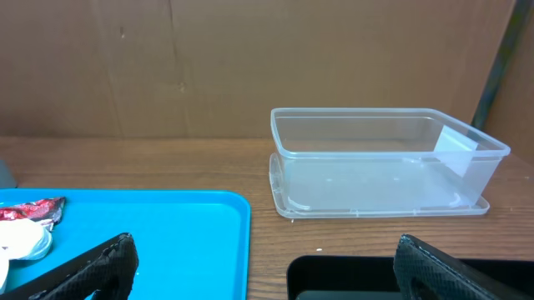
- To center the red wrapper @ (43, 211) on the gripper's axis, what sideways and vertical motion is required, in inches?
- 12in to the left and 6in down
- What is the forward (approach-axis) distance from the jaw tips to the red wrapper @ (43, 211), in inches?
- 9in
